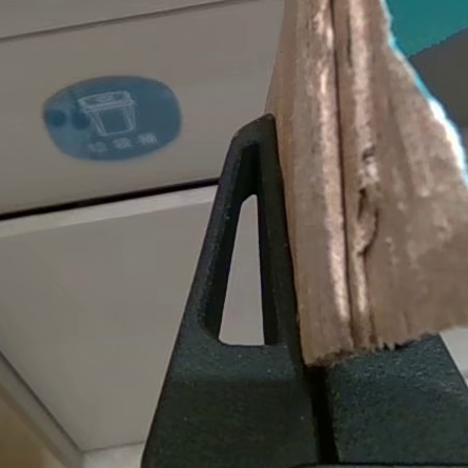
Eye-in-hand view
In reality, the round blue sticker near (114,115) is 10.1 centimeters wide.
